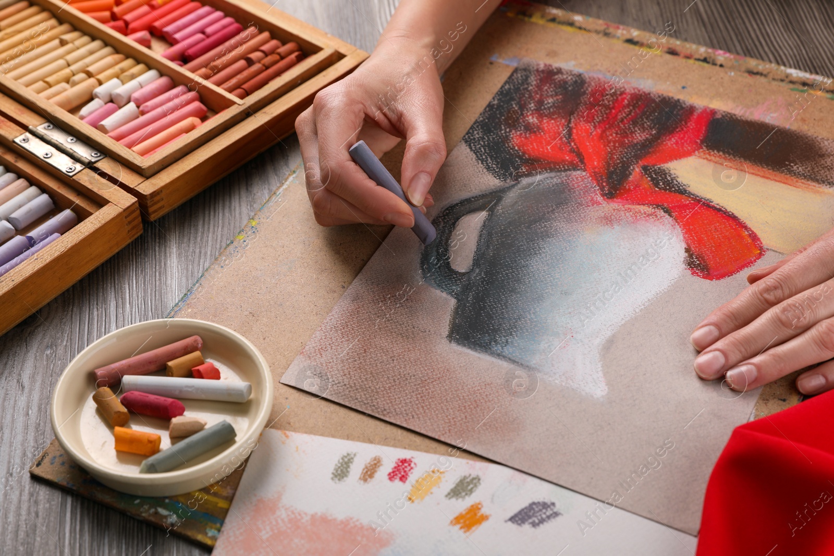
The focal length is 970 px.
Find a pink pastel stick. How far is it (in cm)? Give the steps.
Pixel: (152, 116)
Endpoints: (110, 137), (198, 94)
Span in the image = √((198 − 110)² + (137 − 94)²) = 98 px
Actual span ≈ 6.3 cm
Depth = focal length × actual span ÷ span in the image = 970 × 6.3 ÷ 98 = 62.4 cm
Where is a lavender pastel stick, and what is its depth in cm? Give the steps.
Pixel: (392, 187)
Endpoints: (355, 144), (433, 238)
Span in the image = √((433 − 355)² + (238 − 144)²) = 122 px
Actual span ≈ 6.8 cm
Depth = focal length × actual span ÷ span in the image = 970 × 6.8 ÷ 122 = 54.1 cm
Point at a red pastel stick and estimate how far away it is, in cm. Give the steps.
Pixel: (146, 361)
Endpoints: (96, 379), (202, 341)
Span in the image = √((202 − 96)² + (379 − 341)²) = 113 px
Actual span ≈ 5.7 cm
Depth = focal length × actual span ÷ span in the image = 970 × 5.7 ÷ 113 = 48.9 cm
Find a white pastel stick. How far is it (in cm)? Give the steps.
Pixel: (187, 387)
Endpoints: (122, 383), (250, 393)
Span in the image = √((250 − 122)² + (393 − 383)²) = 128 px
Actual span ≈ 6.4 cm
Depth = focal length × actual span ÷ span in the image = 970 × 6.4 ÷ 128 = 48.5 cm
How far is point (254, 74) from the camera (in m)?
0.659
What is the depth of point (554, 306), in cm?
53.2
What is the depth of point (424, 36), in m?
0.640
